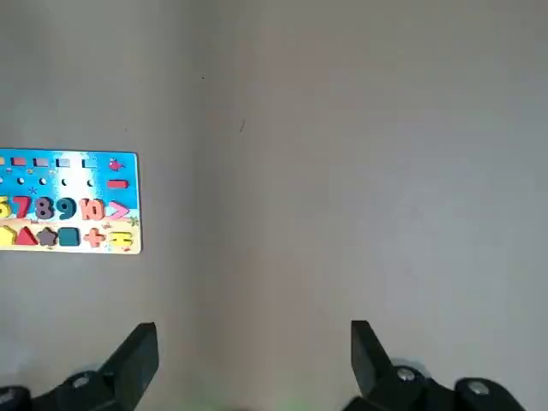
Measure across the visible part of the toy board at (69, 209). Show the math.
True span ≈ 17.8 cm
Endpoints: (68, 251), (72, 151)
Apparent span = √((72 − 68)² + (251 − 151)²) = 100 px
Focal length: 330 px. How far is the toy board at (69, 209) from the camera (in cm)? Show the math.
Depth = focal length × true span / apparent span = 330 × 17.8 / 100 = 58.7 cm
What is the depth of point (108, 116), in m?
0.547
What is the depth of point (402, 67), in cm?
52.0
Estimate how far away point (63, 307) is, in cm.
61.3
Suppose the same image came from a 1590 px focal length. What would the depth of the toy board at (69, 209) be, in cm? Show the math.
Depth = focal length × true span / apparent span = 1590 × 17.8 / 100 = 283.0 cm
